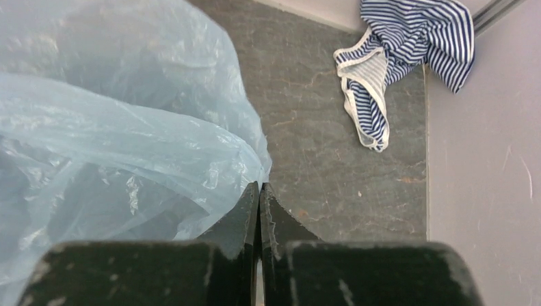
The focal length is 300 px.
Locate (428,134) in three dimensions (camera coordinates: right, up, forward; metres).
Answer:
(0.346, 0.039, 0.654)

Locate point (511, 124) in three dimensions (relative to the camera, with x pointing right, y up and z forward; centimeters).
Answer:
(41.4, 4.8, 51.4)

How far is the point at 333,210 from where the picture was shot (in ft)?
1.772

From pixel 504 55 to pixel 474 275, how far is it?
0.407 metres

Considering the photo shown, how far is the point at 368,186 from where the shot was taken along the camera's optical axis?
1.883ft

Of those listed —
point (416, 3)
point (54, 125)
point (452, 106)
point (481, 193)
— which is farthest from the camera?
point (452, 106)

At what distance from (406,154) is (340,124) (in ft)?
0.507

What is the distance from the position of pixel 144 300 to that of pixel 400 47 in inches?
28.05

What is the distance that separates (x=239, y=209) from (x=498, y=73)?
661 millimetres

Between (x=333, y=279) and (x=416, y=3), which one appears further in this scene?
(x=416, y=3)

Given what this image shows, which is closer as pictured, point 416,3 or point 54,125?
point 54,125

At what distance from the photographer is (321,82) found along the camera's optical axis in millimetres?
622

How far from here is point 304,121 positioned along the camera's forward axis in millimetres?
582

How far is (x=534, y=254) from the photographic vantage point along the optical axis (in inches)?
16.92

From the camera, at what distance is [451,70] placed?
0.651 metres

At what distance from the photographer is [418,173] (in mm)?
614

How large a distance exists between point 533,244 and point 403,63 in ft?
1.389

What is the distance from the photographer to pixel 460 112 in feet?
2.075

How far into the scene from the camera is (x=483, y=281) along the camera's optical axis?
489 millimetres

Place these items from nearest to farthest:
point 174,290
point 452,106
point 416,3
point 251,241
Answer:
point 174,290 < point 251,241 < point 416,3 < point 452,106

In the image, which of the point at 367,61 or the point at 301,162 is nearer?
the point at 301,162

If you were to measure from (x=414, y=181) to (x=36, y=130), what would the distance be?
619mm

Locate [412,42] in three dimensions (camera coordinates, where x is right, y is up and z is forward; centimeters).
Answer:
(30.2, 23.6, 63.8)
